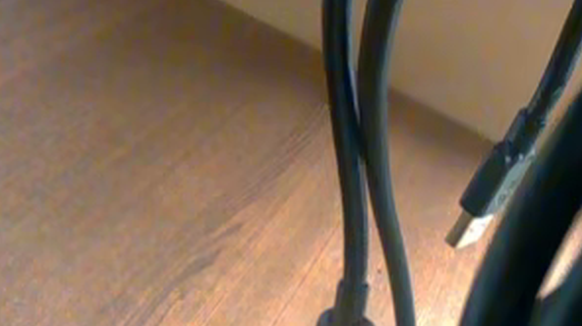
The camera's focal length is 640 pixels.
> Give the depth of point (229, 54) relative to the camera. Use inches. Format: JSON
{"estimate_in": 32.2}
> Give the depth of point (250, 248) relative to the camera. Use inches. Format: JSON
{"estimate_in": 22.7}
> Give the depth of point (217, 22) relative to the camera. Use inches. Format: JSON
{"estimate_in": 34.3}
> Give the depth of point (8, 103) relative to the camera. Use inches. Format: JSON
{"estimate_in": 25.1}
> Give the depth of point (453, 187) relative to the camera. Use inches. Format: JSON
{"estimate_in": 29.0}
> Give the depth of point (419, 224) relative to the camera. Use inches. Format: JSON
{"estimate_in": 26.4}
> How far is point (303, 171) from where the picture was taken? Use inches. Format: JSON
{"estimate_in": 26.8}
